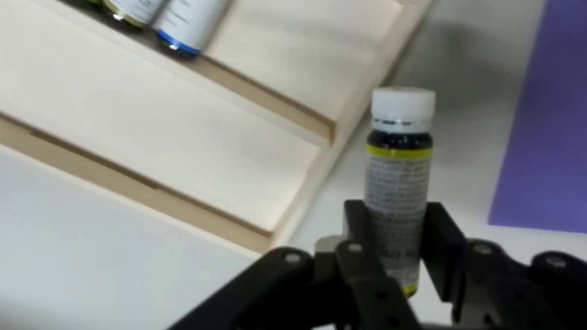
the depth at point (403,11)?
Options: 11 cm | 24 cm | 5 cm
24 cm
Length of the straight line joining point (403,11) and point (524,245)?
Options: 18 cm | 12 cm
18 cm
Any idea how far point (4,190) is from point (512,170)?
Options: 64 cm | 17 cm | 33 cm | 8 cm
33 cm
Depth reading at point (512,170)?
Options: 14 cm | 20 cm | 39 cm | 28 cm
28 cm
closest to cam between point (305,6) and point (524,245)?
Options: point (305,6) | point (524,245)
point (305,6)
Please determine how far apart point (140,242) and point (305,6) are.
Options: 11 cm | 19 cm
19 cm
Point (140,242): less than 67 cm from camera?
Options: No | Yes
Yes
